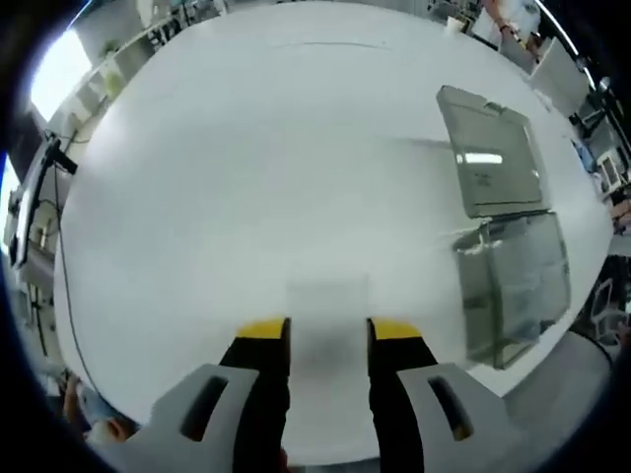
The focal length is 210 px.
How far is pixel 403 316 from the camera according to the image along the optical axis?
13.9 centimetres

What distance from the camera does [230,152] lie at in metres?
0.180

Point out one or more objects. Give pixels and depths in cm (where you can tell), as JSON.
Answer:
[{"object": "clear plastic compartment box", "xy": [513, 286]}, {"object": "broad white table", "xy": [256, 168], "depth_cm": 17.5}]

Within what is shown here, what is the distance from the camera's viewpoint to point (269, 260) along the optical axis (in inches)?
5.90

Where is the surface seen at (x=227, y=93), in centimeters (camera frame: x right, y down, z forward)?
(-12.9, -18.3, 21.4)

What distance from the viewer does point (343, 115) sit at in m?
0.200

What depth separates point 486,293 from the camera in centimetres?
11.8

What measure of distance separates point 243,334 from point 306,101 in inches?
9.12

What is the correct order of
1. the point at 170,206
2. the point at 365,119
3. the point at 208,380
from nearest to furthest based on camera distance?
1. the point at 208,380
2. the point at 170,206
3. the point at 365,119

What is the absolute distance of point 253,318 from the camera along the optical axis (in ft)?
0.446

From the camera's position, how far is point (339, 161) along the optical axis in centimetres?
18.0

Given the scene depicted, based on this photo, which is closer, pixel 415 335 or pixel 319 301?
pixel 415 335

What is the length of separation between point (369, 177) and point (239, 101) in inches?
7.30

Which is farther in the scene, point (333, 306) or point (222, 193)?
point (222, 193)

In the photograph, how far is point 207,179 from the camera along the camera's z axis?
0.170 meters

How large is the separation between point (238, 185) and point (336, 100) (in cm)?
14.8

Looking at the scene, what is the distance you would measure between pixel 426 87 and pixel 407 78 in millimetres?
32

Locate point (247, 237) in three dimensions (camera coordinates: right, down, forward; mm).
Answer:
(-59, 6, 155)
